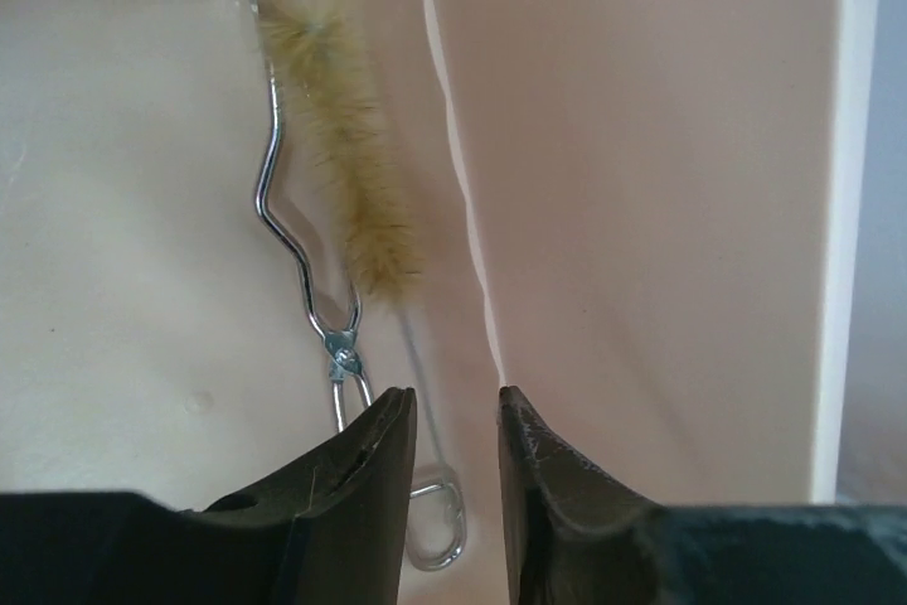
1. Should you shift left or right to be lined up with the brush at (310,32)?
left
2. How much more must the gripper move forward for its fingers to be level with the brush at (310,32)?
approximately 8.9 cm
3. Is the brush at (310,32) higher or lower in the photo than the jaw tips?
higher
